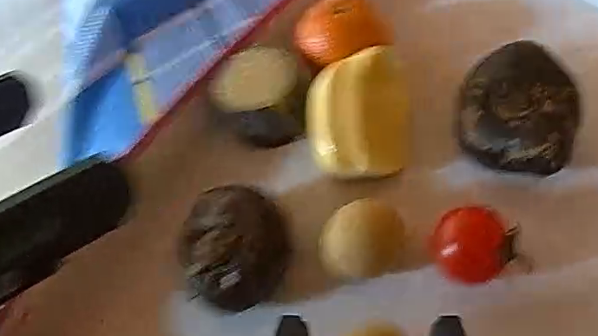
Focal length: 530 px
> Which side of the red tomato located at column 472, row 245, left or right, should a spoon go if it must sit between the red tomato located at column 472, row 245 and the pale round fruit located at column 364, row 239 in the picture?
Left.
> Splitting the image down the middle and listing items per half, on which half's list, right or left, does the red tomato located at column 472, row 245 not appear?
Left.
